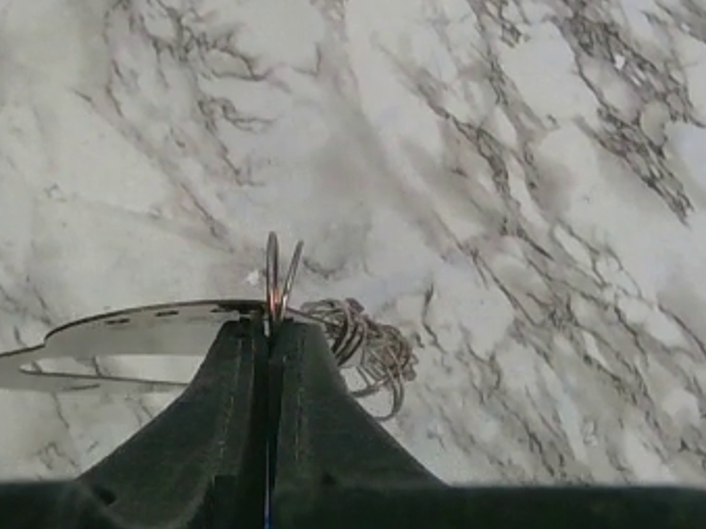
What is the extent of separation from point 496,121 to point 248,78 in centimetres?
12.3

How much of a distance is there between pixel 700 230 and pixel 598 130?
6.8 centimetres

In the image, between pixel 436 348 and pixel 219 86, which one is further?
pixel 219 86

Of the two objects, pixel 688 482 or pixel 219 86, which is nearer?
pixel 688 482

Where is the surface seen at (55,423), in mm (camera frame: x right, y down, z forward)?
(-121, 64, 326)

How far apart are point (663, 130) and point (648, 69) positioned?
3.5cm

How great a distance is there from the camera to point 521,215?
0.388m

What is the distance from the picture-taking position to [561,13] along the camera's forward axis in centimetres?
42.9

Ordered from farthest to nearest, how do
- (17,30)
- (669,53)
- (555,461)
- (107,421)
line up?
(669,53)
(17,30)
(555,461)
(107,421)

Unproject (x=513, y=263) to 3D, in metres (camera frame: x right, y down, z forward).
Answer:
(0.073, -0.001, 0.380)

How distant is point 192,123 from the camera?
0.376 m

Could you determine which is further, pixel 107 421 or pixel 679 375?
pixel 679 375

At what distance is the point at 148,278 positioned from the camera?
35.1 cm

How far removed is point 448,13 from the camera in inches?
16.44

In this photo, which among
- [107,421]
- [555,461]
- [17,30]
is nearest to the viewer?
[107,421]

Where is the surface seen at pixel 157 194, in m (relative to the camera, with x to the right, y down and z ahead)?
(-0.088, -0.031, 0.363)

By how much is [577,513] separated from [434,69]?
1.278 feet

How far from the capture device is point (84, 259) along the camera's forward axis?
0.349m

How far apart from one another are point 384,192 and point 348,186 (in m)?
0.017

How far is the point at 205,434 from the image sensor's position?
0.091 m

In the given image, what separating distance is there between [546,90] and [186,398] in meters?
0.347

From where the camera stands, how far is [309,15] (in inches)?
15.94

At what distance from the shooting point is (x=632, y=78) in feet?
1.386
